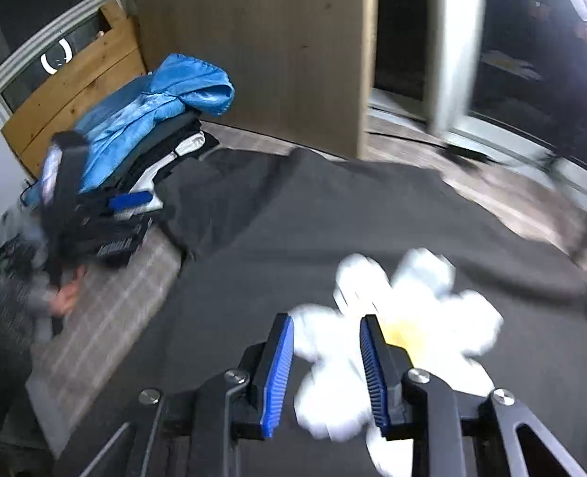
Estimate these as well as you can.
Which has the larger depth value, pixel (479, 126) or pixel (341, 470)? pixel (479, 126)
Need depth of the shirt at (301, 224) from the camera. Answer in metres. 0.304
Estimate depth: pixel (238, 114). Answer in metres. 0.414
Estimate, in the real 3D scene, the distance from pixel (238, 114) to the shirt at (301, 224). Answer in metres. 0.232
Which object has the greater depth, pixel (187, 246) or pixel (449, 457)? pixel (187, 246)
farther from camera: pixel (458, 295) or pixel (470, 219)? pixel (470, 219)
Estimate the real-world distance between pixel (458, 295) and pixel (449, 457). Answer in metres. 0.214
